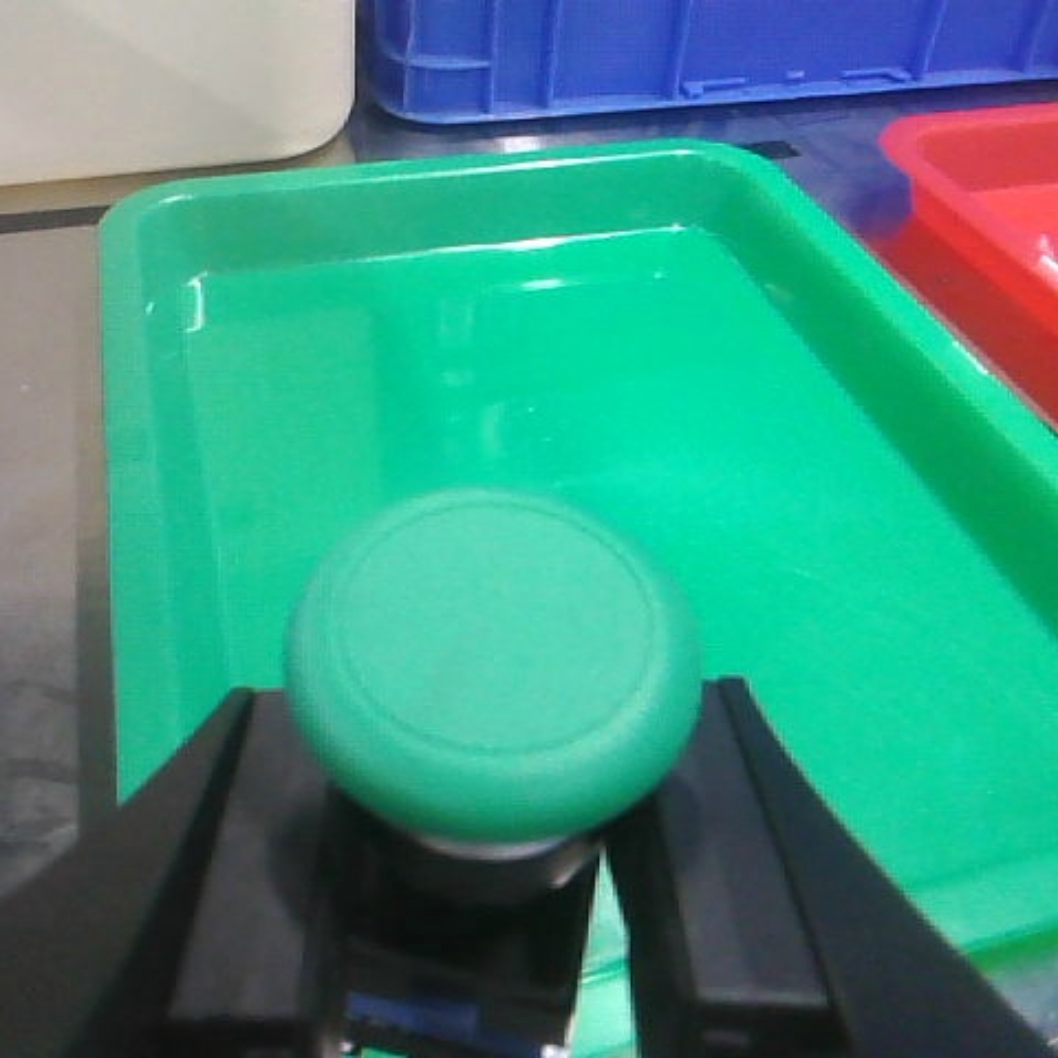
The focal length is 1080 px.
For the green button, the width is 3.3 cm.
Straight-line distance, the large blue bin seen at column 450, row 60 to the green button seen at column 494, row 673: 46.1 cm.
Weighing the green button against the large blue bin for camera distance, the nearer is the green button.
